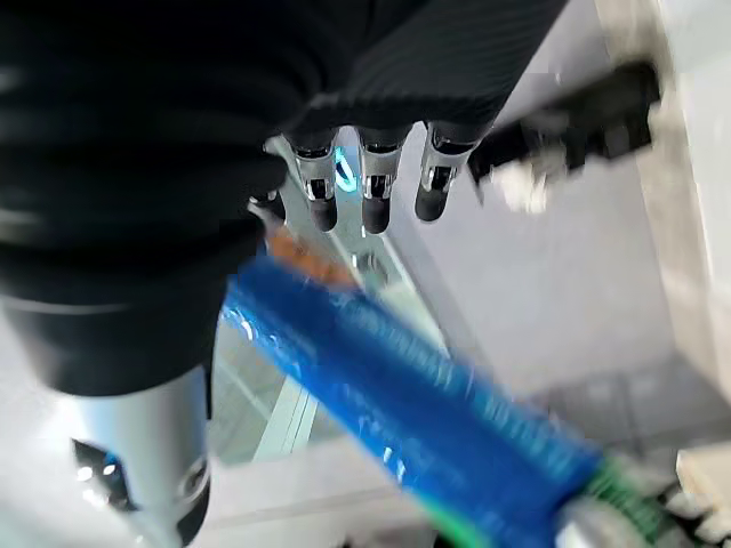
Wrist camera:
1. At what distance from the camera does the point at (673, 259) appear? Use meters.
0.430 meters
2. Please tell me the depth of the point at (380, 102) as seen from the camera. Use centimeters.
8.7 centimeters
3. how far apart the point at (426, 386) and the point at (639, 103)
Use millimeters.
383 millimeters
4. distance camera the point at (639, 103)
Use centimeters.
33.0 centimeters
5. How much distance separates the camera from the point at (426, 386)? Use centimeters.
11.4 centimeters
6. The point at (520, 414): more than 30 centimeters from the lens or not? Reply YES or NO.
NO
